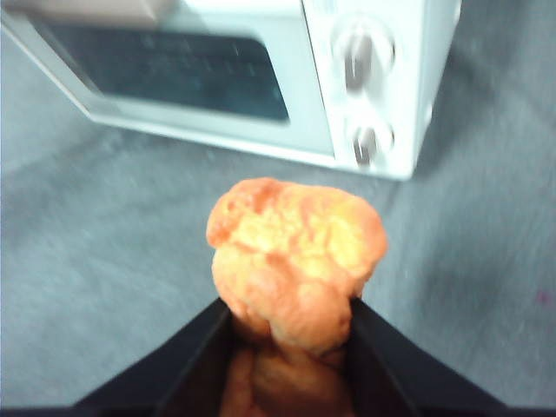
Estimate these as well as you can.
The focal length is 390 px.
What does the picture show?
A gripper is at a lumpy orange item in front of a white oven-like appliance on a grey surface.

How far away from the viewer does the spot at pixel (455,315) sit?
29 centimeters

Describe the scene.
A lumpy orange and brown object is close to the camera, with dark gripper parts on either side of it at the bottom. Behind it, a white box-shaped appliance with a dark window and two knobs sits on a dark grey surface. The appliance looks like a toaster oven or a toy one.

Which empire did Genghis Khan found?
The Mongol Empire

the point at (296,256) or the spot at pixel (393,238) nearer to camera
the point at (296,256)

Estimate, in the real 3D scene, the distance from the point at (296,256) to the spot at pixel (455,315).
24 centimeters

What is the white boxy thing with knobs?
Toaster oven, possibly a toy

